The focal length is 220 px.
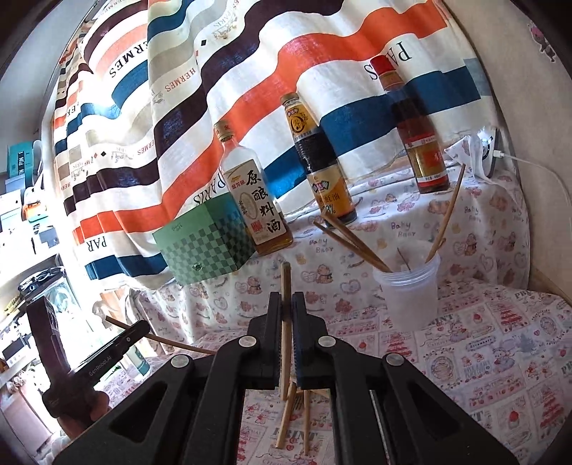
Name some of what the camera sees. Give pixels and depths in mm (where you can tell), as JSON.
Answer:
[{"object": "white cable", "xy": [532, 162]}, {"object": "chopstick", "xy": [172, 342]}, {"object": "translucent plastic cup", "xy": [411, 290], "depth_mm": 234}]

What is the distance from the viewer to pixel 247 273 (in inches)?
15.60

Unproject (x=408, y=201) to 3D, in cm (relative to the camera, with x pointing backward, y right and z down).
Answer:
(-31.0, 19.6, -6.3)

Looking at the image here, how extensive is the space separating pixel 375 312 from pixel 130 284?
649mm

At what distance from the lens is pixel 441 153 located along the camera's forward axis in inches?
10.99

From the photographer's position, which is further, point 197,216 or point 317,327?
point 197,216

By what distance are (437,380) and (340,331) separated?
185 millimetres

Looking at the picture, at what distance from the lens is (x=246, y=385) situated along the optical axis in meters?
0.065

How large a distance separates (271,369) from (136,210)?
1.920ft

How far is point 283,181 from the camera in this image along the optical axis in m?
0.404

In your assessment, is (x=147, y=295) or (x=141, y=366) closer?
(x=141, y=366)

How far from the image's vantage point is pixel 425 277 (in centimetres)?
22.1

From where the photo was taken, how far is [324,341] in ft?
0.254

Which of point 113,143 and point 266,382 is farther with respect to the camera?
point 113,143

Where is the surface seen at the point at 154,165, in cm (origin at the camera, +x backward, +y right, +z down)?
(-49.1, -35.4, -20.6)

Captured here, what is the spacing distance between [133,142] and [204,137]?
28.1 centimetres

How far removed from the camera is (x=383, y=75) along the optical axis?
10.35 inches

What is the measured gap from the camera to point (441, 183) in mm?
285
